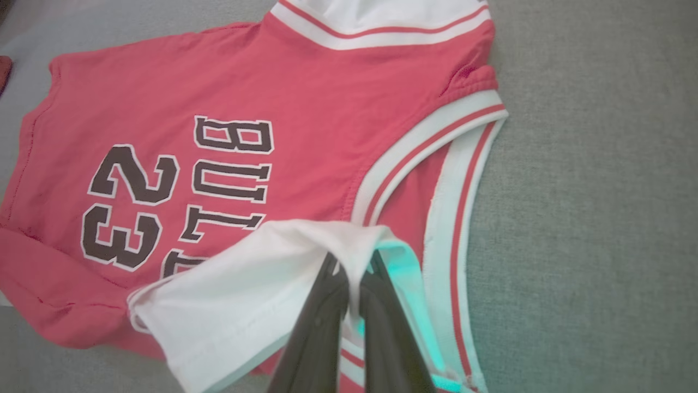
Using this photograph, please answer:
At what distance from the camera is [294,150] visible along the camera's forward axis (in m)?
0.180

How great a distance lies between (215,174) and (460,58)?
179mm

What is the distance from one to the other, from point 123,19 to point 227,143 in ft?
0.889

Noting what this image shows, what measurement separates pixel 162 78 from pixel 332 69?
16.1 cm

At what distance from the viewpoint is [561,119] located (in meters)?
0.149

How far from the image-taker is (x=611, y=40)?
0.513ft

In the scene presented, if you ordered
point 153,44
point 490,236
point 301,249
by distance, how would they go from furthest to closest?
1. point 153,44
2. point 490,236
3. point 301,249

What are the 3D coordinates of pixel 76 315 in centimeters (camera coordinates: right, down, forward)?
(-16.5, 5.9, 15.5)

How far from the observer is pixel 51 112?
0.271m

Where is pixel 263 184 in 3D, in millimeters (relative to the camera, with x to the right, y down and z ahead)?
(-57, -22, 178)

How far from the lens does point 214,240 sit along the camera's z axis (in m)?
0.177

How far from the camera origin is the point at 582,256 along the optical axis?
0.132m

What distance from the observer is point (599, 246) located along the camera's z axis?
0.131m

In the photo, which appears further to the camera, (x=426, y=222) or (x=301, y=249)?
(x=426, y=222)

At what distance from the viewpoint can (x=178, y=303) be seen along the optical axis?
0.358 feet

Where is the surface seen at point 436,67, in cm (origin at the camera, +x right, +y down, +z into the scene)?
(5.6, -9.7, 17.3)

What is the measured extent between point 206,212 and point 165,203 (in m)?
0.039

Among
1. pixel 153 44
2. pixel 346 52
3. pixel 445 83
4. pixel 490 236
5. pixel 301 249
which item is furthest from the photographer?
pixel 153 44

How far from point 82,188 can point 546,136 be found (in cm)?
34.8

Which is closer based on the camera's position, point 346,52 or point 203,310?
point 203,310

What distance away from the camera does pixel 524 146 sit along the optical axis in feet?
0.490

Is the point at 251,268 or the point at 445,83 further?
the point at 445,83

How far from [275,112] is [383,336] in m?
0.176
